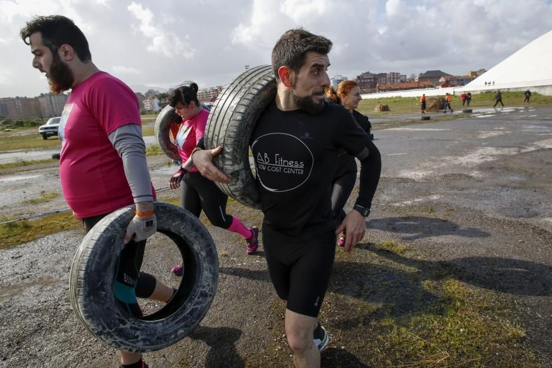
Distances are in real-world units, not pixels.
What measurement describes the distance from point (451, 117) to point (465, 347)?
2180cm

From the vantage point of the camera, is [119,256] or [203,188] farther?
[203,188]

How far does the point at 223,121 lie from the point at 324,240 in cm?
97

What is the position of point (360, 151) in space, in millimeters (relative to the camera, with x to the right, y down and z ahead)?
(514, -199, 2156)

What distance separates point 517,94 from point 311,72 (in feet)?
167

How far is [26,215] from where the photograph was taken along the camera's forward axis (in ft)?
21.5

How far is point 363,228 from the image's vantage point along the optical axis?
2.17 metres

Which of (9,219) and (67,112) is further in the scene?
(9,219)

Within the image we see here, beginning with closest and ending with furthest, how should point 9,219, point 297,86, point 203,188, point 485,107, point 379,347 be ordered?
point 297,86 < point 379,347 < point 203,188 < point 9,219 < point 485,107

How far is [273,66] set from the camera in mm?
2177

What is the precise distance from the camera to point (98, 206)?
2.28 metres

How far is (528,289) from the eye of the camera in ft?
10.3

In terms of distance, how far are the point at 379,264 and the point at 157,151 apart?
12.2m

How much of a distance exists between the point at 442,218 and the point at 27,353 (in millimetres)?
4889

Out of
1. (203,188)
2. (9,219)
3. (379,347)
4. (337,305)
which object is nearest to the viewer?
(379,347)

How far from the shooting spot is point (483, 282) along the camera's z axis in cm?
329

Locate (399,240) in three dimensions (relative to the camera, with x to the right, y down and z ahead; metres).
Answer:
(1.51, 0.69, 4.36)

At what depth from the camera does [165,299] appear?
9.42ft

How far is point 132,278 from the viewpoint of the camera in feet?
7.92

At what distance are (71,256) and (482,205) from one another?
19.1 ft

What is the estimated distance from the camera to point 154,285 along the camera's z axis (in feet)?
9.07

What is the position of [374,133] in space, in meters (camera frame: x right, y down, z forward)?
(4.31, -2.21, 15.60)
